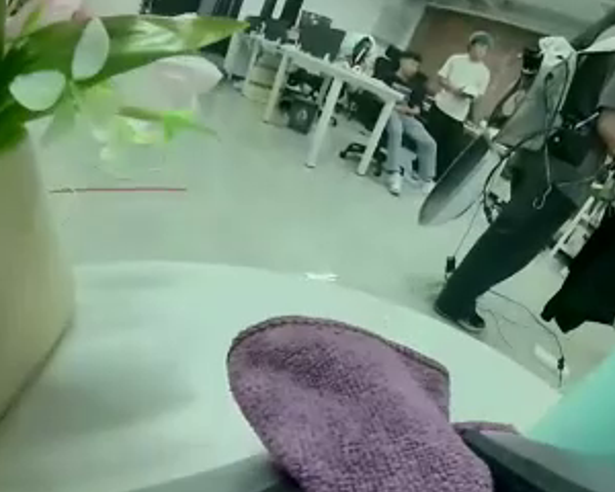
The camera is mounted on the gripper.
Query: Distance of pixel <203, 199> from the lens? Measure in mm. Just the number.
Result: 1673
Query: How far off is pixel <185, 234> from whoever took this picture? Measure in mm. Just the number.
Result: 1399
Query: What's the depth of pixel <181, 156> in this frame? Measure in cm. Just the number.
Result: 201.9
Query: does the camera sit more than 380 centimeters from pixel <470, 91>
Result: no
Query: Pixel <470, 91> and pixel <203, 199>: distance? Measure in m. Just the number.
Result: 2.728
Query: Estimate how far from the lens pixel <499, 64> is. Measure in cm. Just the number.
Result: 372.4
